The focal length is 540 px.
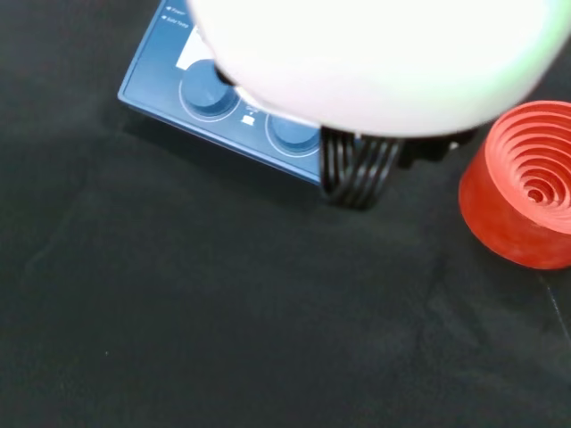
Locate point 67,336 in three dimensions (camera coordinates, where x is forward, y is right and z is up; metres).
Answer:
(0.316, -0.127, -0.070)

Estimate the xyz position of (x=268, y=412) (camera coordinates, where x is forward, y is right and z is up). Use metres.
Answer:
(0.300, -0.011, -0.109)

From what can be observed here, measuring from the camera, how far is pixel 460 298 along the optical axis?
0.334m

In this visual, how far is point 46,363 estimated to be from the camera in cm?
30.9

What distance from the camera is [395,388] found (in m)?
0.308

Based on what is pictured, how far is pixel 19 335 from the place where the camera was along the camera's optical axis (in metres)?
0.315

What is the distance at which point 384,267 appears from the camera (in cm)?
34.1

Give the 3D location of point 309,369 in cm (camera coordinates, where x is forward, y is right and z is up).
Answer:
(31.1, 1.2, -8.8)

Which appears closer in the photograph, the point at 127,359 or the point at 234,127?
the point at 127,359

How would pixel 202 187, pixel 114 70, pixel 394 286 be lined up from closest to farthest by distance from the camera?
pixel 394 286 < pixel 202 187 < pixel 114 70

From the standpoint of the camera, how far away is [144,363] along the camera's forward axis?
12.22 inches

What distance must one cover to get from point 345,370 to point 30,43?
0.331 m

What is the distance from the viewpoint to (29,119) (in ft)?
1.256

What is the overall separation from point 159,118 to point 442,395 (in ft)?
0.805

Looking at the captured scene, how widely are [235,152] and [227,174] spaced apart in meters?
0.017

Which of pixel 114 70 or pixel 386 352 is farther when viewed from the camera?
pixel 114 70

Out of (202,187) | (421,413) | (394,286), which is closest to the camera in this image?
(421,413)

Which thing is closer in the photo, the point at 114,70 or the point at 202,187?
the point at 202,187

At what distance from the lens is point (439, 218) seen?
359mm

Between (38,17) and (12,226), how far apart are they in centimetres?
18.0

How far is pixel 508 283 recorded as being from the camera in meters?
0.340

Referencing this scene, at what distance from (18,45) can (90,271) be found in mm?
198

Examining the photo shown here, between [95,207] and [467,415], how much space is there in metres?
0.257
